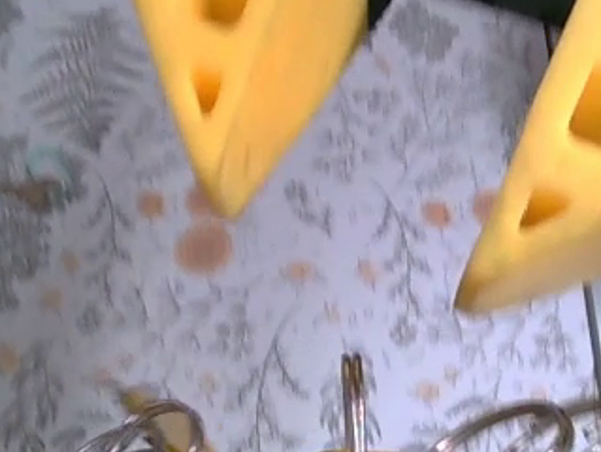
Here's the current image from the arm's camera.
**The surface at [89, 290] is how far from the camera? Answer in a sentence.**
In this image, the depth of the surface at [89, 290] is roughly 0.498 m.

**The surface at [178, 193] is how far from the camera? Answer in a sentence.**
In this image, the depth of the surface at [178, 193] is roughly 0.536 m.

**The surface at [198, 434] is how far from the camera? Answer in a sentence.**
In this image, the depth of the surface at [198, 434] is roughly 0.439 m.

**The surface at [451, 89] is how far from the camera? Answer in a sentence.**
In this image, the depth of the surface at [451, 89] is roughly 0.572 m.

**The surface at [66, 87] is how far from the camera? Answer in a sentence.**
In this image, the depth of the surface at [66, 87] is roughly 0.597 m.

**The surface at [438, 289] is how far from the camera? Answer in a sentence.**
In this image, the depth of the surface at [438, 289] is roughly 0.482 m.

